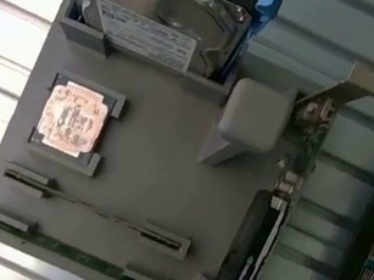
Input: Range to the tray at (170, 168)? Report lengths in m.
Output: 0.361
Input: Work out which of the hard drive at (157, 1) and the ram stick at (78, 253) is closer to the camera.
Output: hard drive
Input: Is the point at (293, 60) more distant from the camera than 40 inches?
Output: no
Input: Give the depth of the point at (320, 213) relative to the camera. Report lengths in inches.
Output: 14.9
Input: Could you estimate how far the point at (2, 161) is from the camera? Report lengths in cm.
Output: 35.3
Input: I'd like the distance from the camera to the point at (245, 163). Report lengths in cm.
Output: 36.6
